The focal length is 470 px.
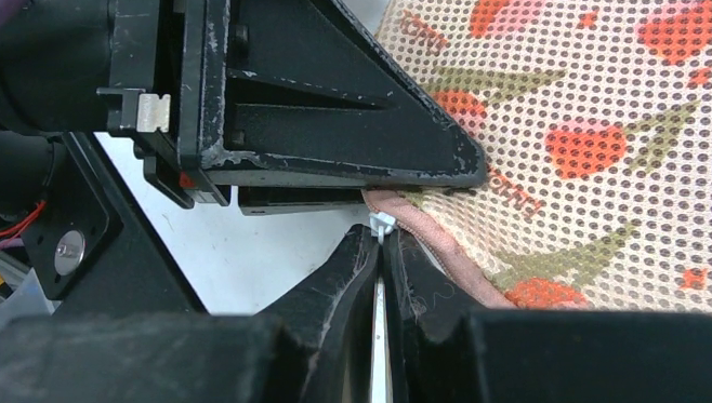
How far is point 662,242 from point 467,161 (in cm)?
5.6

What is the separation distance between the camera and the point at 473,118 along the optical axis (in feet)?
0.483

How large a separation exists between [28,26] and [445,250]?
12.8 cm

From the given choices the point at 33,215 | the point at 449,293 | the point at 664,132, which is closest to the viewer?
the point at 449,293

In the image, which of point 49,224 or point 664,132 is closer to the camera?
point 664,132

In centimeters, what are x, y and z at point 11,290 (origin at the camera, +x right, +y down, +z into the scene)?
(-24.8, 6.4, 35.7)

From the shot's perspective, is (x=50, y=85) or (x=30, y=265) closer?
(x=50, y=85)

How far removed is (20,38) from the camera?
5.05 inches

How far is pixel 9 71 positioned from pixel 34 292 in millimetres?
267

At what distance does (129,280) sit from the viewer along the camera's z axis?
11.65 inches

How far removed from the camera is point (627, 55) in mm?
131

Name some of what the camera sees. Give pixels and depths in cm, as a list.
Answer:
- bag (637, 116): 12.5 cm

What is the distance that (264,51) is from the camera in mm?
133

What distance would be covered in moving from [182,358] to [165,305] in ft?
0.871

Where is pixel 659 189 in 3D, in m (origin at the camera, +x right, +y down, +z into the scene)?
(0.082, -0.003, 0.120)

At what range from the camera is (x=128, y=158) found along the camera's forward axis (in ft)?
1.087

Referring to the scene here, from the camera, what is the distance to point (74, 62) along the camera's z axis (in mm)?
131

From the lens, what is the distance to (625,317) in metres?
0.033
